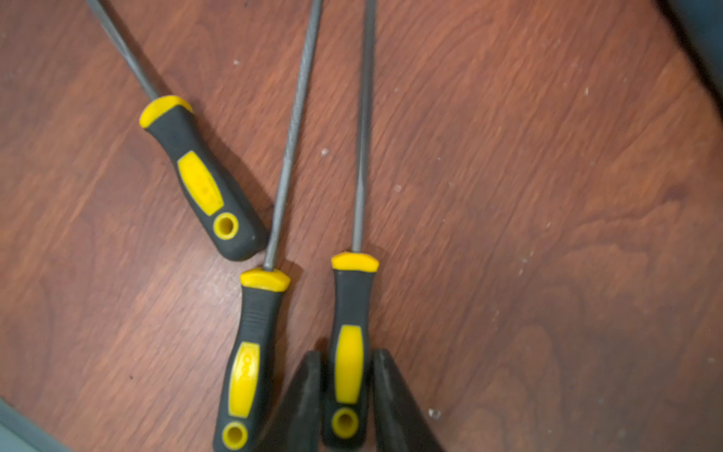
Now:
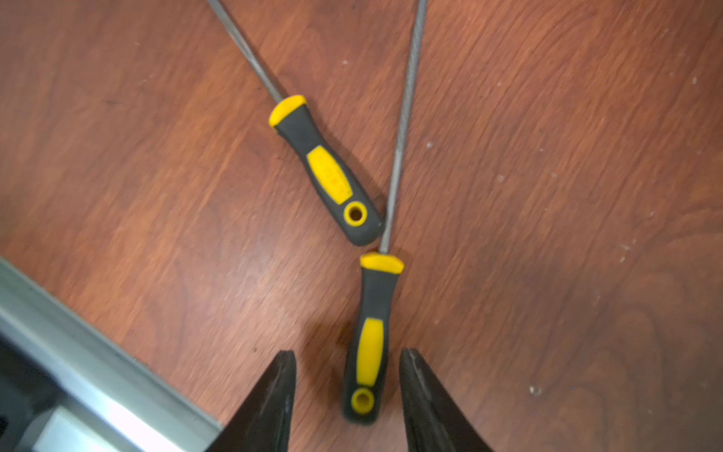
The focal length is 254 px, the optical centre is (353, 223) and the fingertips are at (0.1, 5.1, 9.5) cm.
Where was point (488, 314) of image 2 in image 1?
[385, 333]
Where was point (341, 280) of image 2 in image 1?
[228, 298]
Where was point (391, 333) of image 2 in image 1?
[278, 355]
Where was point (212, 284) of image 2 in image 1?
[83, 304]
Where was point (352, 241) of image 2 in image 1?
[226, 256]
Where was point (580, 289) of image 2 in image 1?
[479, 304]
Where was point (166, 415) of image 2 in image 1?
out of view
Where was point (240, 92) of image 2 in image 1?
[120, 91]
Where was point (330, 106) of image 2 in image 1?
[219, 109]
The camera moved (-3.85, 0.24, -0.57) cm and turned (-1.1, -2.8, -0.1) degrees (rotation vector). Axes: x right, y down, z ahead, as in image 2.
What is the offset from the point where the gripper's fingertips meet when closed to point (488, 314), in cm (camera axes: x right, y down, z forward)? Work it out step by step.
In image 1: (385, 333)
Lens distortion: small
Without the rotation = (385, 333) rotated by (1.1, 2.8, 0.1) degrees = (397, 328)
Shift in x = 397 − 488 = -91 px
Pixels from centre = 397 − 353 = 44 px
Depth = (focal length × move right − pixels from centre × move ahead) ÷ shift = (254 × (-3.85) − 44 × (-0.57)) ÷ (-91) = (-977.9 − (-25.08)) ÷ (-91) = -952.82 ÷ (-91) = 10.5 cm
Right of the camera ≈ 5.6 cm
Down from the camera ≈ 3.5 cm
From the fingertips = (right, down, depth) − fingertips = (5.6, 3.5, 10.5) − (0.1, 5.1, 9.5) = (5.5, -1.6, 1.0) cm
Would closing now pinch that exact spot? no
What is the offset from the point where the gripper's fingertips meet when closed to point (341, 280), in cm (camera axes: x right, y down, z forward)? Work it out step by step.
In image 1: (228, 298)
Lens distortion: small
Without the rotation = (228, 298) rotated by (1.1, 2.8, 0.1) degrees = (244, 291)
Shift in x = 244 − 341 = -97 px
Pixels from centre = 244 − 353 = -109 px
Depth = (focal length × move right − pixels from centre × move ahead) ÷ shift = (254 × (-3.85) − (-109) × (-0.57)) ÷ (-97) = (-977.9 − 62.13) ÷ (-97) = -1040.03 ÷ (-97) = 10.7 cm
Right of the camera ≈ -0.5 cm
Down from the camera ≈ 2.2 cm
From the fingertips = (right, down, depth) − fingertips = (-0.5, 2.2, 10.7) − (0.1, 5.1, 9.5) = (-0.6, -2.9, 1.2) cm
Would closing now pinch that exact spot? no
